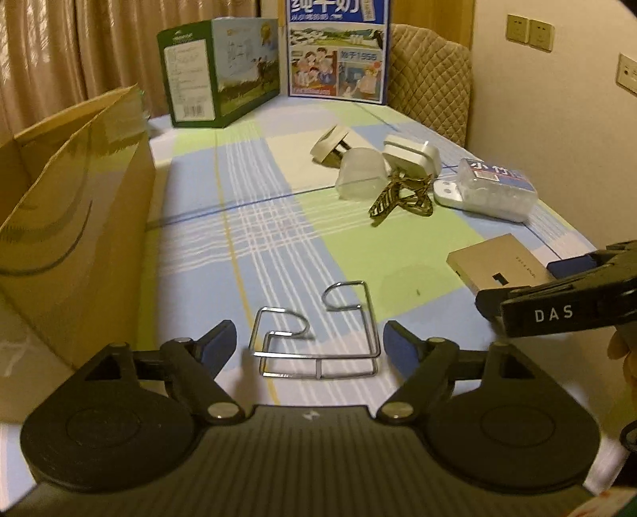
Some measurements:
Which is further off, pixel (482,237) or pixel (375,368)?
Pixel (482,237).
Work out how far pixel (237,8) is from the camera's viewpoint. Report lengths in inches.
~40.2 inches.
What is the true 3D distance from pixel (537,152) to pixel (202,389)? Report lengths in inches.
~37.4 inches.
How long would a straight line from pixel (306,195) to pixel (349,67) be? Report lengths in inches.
~16.3 inches.
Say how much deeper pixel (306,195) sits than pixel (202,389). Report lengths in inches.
~9.4 inches.
